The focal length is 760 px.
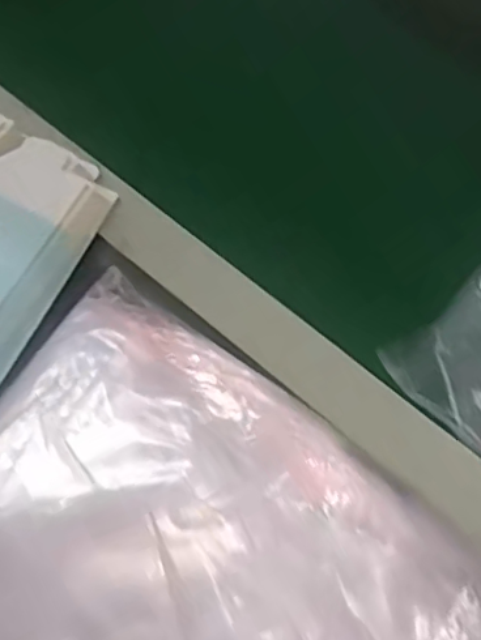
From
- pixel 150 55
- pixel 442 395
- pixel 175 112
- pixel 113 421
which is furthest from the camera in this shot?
pixel 175 112

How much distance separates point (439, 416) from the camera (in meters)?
0.360

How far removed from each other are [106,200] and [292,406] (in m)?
0.151

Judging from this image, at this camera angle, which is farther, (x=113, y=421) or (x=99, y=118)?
(x=99, y=118)

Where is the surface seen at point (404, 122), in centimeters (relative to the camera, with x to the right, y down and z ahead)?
(17.2, -20.6, 78.8)

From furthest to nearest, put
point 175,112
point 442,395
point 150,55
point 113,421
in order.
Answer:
1. point 175,112
2. point 150,55
3. point 442,395
4. point 113,421

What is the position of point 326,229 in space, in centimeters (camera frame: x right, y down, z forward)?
(9.8, -10.3, 85.6)

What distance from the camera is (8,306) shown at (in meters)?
0.366

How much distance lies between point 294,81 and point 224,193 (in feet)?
0.443

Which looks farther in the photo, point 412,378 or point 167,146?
point 167,146

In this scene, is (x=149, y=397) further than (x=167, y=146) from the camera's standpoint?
No

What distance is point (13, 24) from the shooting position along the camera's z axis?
541 mm

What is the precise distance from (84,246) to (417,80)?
48.9cm

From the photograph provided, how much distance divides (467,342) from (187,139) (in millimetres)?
421

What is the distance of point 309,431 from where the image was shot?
0.326 m

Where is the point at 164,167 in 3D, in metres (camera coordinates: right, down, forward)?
(-0.072, -0.144, 0.725)

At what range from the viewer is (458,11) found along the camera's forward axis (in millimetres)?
711

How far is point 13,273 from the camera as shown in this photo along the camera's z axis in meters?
0.365

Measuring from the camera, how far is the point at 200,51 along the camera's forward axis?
628 millimetres

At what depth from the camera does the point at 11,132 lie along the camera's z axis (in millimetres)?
396

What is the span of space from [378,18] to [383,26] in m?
0.011

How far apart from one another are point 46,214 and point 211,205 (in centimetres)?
42.2

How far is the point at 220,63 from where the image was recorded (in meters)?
0.648
